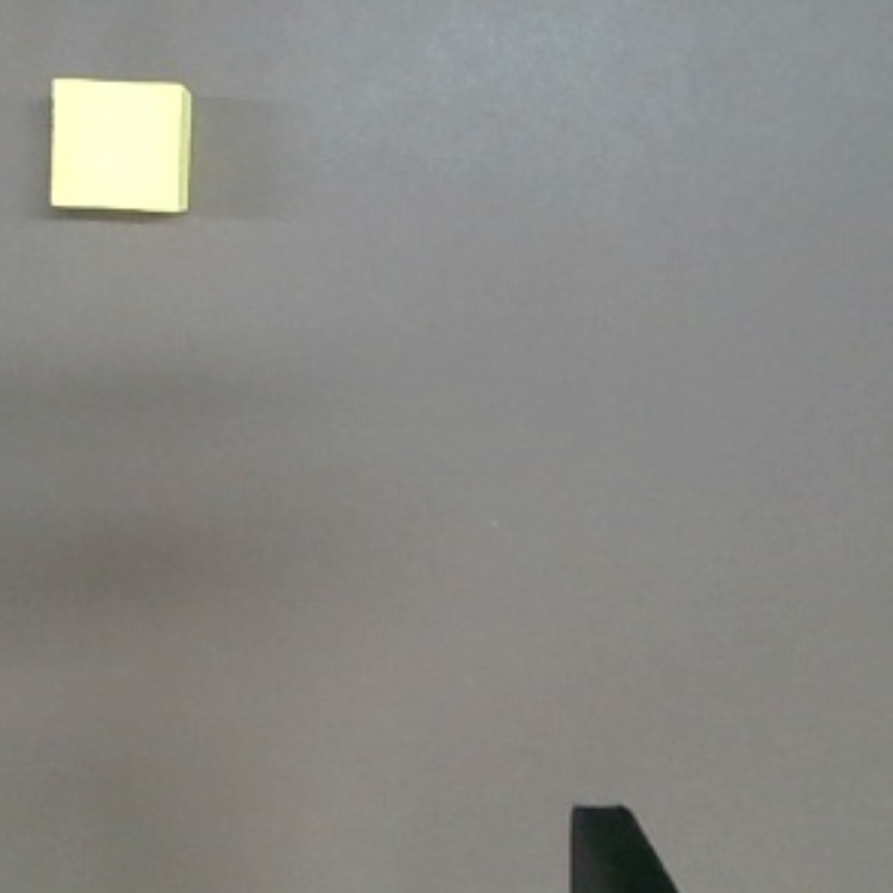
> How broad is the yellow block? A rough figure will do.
approximately 65mm
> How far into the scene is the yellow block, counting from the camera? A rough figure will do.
approximately 558mm
